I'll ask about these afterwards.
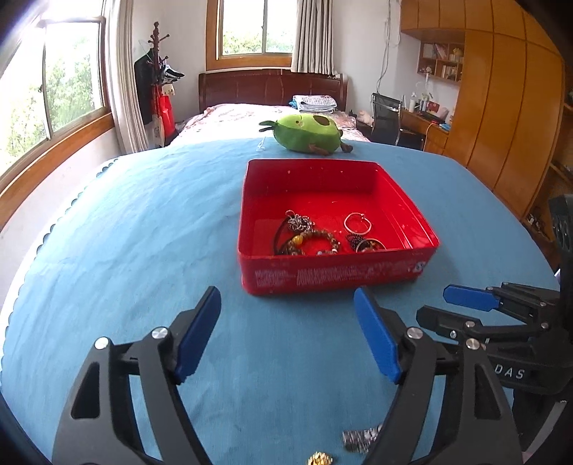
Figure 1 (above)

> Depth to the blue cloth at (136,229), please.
approximately 32 centimeters
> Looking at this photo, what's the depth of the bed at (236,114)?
approximately 197 centimeters
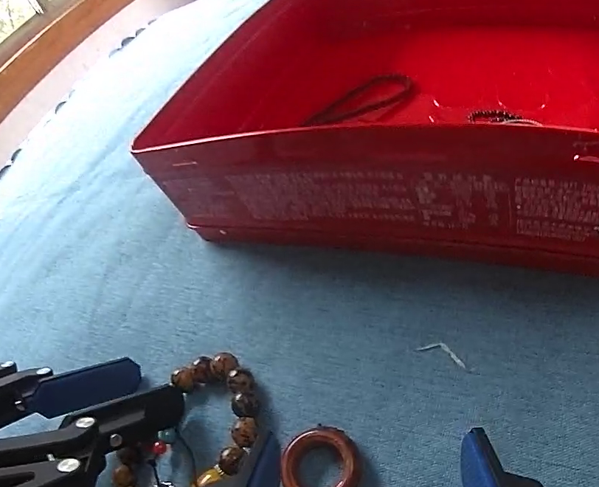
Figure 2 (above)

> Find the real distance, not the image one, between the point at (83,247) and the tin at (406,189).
approximately 25 centimeters
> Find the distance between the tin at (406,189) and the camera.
approximately 16 centimeters
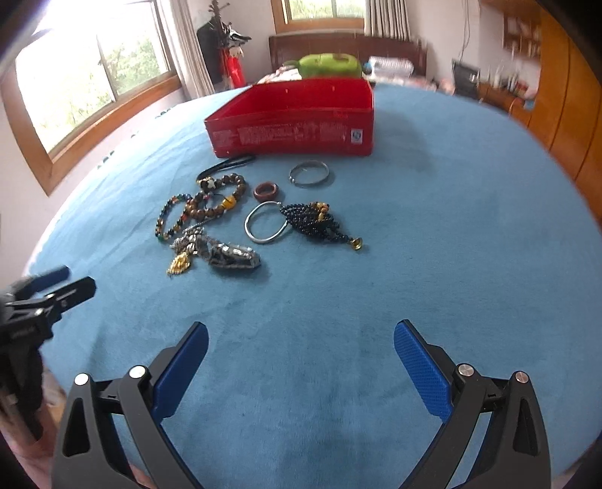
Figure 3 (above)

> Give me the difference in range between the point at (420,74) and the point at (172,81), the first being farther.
approximately 39 centimeters
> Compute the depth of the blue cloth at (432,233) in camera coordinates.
approximately 20 centimeters
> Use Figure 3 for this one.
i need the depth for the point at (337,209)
approximately 23 centimeters
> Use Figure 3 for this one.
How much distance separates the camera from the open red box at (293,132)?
approximately 28 centimeters
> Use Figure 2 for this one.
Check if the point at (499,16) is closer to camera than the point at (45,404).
no
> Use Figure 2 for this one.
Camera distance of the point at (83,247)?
approximately 31 centimeters
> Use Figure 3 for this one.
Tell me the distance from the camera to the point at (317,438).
approximately 12 centimeters
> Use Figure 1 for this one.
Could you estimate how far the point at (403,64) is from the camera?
approximately 202 centimeters
